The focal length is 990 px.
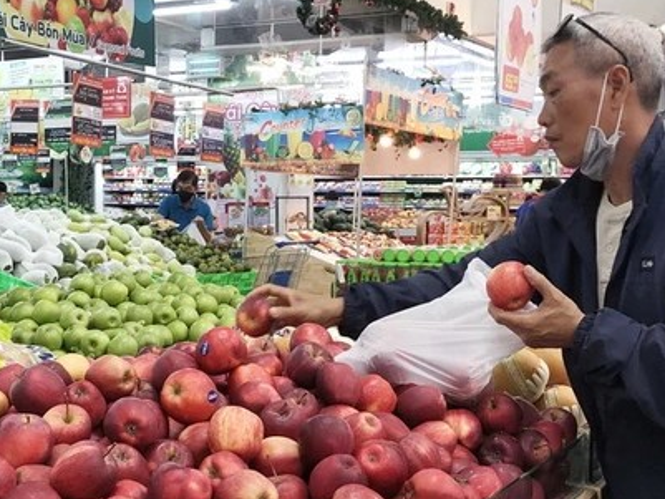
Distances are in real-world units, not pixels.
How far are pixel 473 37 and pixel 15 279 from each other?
31.0ft

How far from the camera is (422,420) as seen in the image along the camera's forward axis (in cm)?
207

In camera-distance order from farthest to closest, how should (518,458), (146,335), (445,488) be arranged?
(146,335) > (518,458) > (445,488)

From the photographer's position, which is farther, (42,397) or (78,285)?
(78,285)

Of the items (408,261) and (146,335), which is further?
(408,261)

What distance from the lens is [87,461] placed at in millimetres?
1470

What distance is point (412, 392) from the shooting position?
211cm

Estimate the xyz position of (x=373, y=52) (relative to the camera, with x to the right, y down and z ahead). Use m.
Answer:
(0.50, -2.43, 12.31)

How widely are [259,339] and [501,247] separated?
727 millimetres

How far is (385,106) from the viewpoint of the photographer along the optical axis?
9.13 metres

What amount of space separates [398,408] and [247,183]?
782 centimetres

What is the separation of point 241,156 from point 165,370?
7487 millimetres

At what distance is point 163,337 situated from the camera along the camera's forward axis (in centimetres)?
381

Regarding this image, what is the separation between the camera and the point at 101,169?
59.5 feet

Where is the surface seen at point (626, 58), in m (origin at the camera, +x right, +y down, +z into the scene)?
(0.61, -0.40, 2.14)

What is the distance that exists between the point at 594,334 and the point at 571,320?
62 mm

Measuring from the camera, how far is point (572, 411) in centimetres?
261

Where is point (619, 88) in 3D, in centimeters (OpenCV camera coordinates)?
(60, -34, 214)

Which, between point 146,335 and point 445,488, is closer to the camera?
point 445,488

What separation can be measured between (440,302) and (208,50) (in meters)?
13.7

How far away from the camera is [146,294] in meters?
4.28

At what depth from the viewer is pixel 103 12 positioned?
5581mm

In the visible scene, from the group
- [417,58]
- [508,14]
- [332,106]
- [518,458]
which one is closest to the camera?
[518,458]
